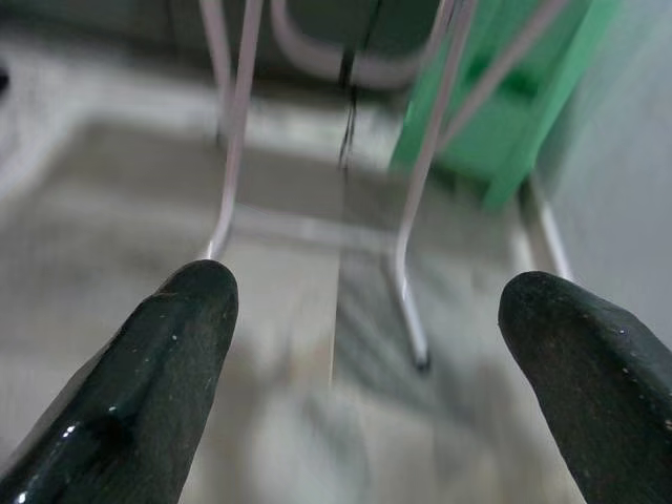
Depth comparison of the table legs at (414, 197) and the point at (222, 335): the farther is the table legs at (414, 197).
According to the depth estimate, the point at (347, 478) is 71 cm from the camera.
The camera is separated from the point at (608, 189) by 87 cm.
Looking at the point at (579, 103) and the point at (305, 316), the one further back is the point at (579, 103).
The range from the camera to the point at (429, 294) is 93 cm.
